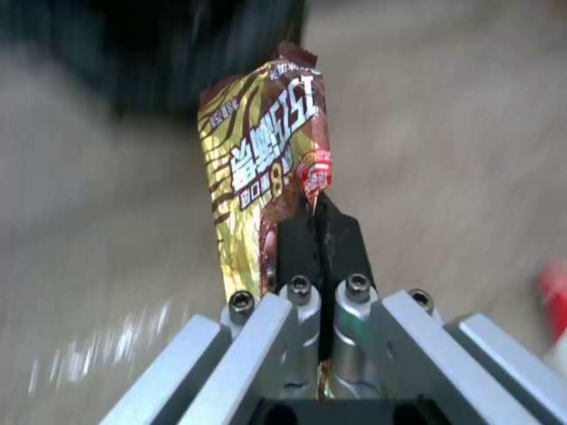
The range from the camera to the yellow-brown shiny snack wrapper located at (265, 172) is 16.3 cm.
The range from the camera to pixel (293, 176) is 15.3 cm.
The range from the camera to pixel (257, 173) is 16.6 cm.
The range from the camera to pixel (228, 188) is 17.5 cm.
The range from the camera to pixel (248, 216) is 16.7 cm.
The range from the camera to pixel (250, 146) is 16.7 cm.
